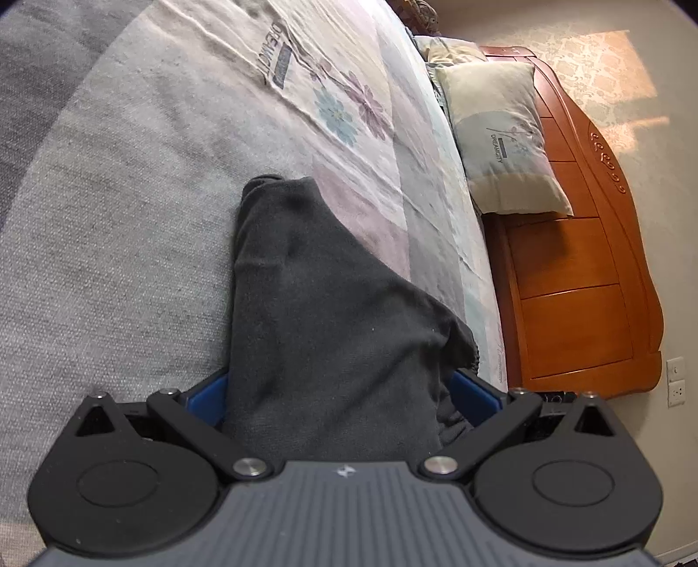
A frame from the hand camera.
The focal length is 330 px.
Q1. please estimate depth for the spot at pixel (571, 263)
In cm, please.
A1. 90.3 centimeters

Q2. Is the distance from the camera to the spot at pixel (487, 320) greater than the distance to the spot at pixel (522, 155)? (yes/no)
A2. no

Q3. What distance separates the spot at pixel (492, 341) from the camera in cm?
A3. 73.0 centimeters

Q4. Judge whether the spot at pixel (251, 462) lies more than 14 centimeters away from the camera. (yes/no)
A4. no

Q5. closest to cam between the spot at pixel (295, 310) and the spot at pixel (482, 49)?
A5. the spot at pixel (295, 310)

